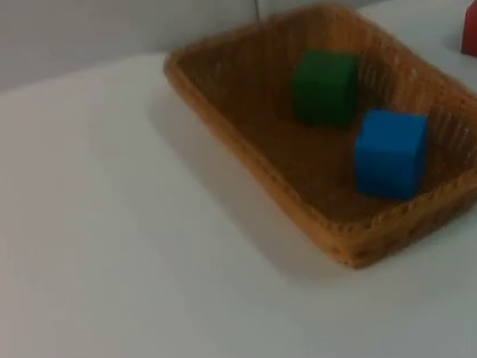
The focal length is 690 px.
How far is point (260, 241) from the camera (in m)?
0.55
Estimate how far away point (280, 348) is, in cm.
47.9
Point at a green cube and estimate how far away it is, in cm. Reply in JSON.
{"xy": [326, 89], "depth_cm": 60.0}
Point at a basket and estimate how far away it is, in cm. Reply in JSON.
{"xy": [232, 77], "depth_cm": 65.6}
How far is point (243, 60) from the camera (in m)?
0.66
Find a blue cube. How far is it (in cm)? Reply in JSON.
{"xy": [390, 140], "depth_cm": 53.4}
